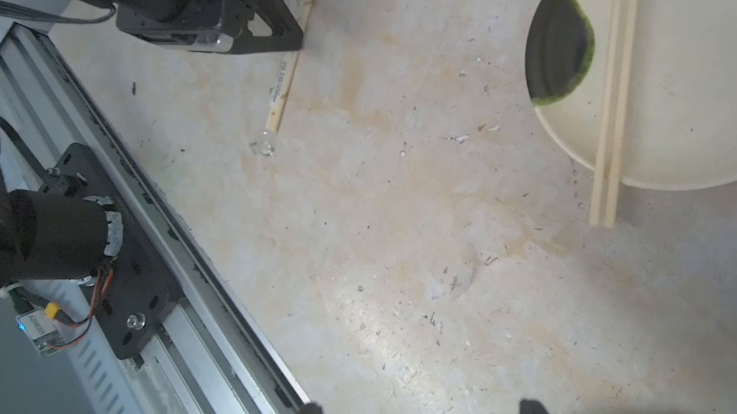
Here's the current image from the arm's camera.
please estimate depth for the cream plate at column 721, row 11 Approx. 21.8cm
Distance and direction, both horizontal and vertical, from the gripper's aim to the cream plate? 16.3cm right, 7.0cm up
